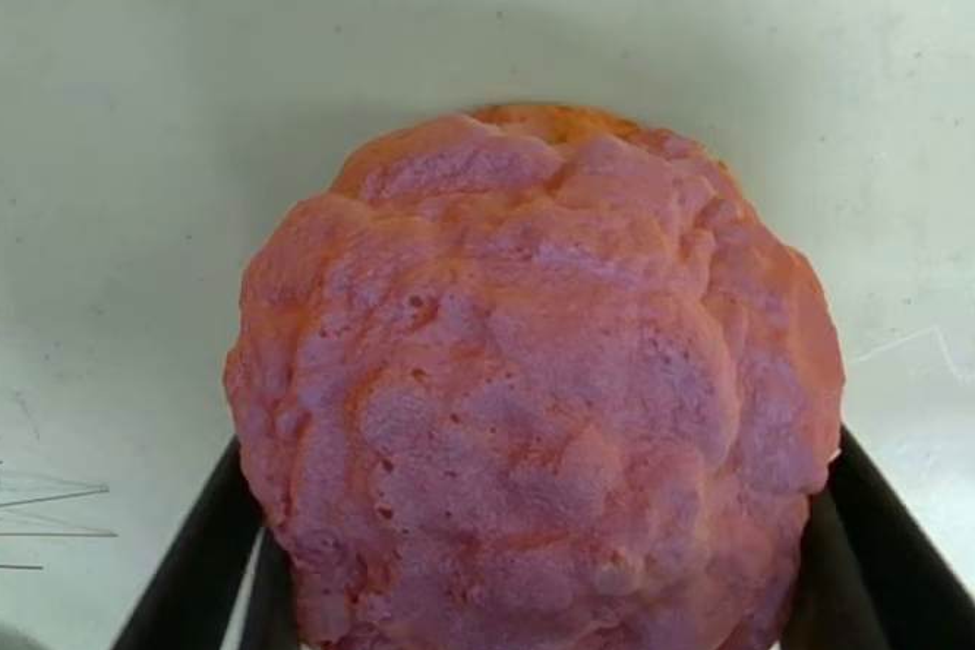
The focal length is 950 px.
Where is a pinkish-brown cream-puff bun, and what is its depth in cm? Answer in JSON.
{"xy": [535, 415], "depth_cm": 8.9}
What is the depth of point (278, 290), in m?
0.10
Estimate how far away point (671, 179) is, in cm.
9.7
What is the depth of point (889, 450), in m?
0.14
